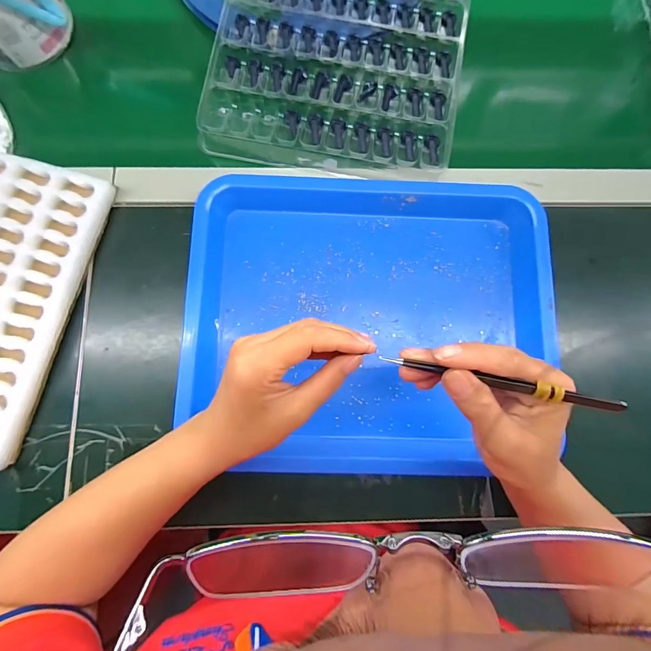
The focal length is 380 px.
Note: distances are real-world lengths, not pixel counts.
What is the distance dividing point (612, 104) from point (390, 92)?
0.609 m

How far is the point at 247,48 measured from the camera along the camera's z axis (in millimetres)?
368

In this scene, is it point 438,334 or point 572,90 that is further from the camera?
point 572,90

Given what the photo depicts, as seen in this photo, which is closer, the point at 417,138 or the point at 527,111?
the point at 417,138

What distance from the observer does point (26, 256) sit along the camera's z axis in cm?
34.5

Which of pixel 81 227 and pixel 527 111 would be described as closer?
pixel 81 227

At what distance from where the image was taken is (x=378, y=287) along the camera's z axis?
366 millimetres

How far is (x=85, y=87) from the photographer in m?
0.443

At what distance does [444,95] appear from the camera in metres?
0.373

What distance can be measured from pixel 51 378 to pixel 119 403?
0.070 metres

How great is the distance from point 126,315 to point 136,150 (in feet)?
1.868

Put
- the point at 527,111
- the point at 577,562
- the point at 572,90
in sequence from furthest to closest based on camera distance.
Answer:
the point at 527,111, the point at 572,90, the point at 577,562

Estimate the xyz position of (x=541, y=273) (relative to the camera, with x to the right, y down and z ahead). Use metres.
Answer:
(0.199, -0.049, 0.345)

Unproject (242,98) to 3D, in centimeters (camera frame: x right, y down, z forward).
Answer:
(-8.4, -23.2, 36.9)

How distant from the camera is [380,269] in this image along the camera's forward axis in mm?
369

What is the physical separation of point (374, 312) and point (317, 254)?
0.080 metres

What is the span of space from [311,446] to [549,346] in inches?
9.19

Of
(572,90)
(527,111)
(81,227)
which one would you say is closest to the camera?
(81,227)

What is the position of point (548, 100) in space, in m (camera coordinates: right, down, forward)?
(0.478, -0.482, 0.775)

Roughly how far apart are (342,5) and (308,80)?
9.5 centimetres

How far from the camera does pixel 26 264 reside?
34.8 cm

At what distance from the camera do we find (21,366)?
0.333m

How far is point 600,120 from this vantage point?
721 millimetres
